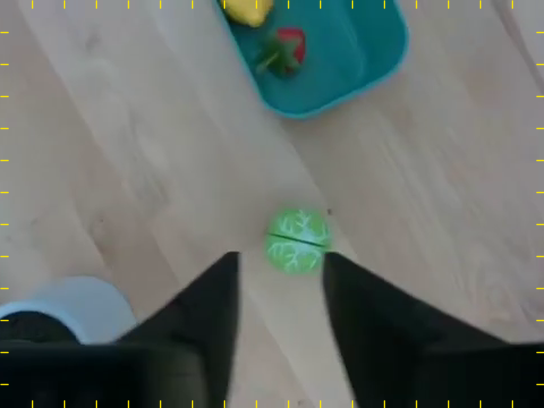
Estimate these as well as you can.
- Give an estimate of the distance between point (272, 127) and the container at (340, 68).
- Roughly 2.8 in.
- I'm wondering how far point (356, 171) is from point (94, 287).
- I get 9.1 in.
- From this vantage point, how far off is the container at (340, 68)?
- About 11.6 in from the camera.
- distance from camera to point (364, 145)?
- Maybe 11.8 in.
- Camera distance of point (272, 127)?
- About 11.9 in.
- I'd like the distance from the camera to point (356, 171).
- 11.8 in or so.
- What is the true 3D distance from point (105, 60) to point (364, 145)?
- Estimated: 8.9 in.
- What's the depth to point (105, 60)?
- Maybe 11.9 in.
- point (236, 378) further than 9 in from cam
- Yes.
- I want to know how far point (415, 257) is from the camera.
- The depth is 11.9 in.
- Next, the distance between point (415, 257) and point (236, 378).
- Roughly 7.1 in in a straight line.
